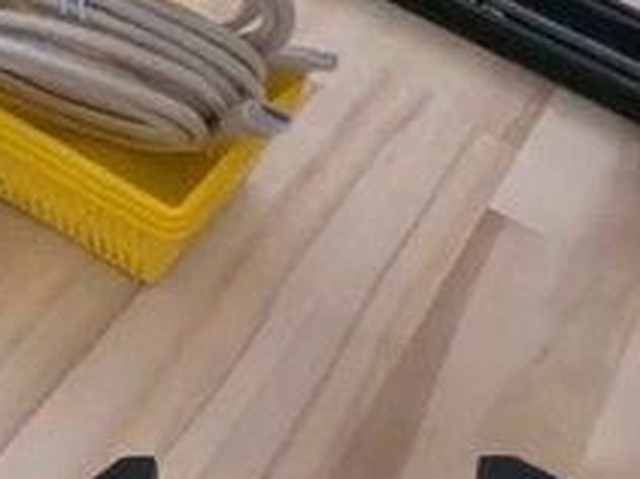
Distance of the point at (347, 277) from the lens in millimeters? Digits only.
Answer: 482
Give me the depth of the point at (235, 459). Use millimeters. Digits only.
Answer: 407
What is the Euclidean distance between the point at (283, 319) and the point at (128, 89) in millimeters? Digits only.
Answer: 136
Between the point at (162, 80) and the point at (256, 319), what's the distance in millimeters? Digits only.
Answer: 125
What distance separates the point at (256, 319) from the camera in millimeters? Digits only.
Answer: 454
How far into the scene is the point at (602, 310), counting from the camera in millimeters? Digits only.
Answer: 505
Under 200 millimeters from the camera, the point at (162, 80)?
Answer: no
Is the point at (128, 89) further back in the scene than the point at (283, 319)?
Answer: no
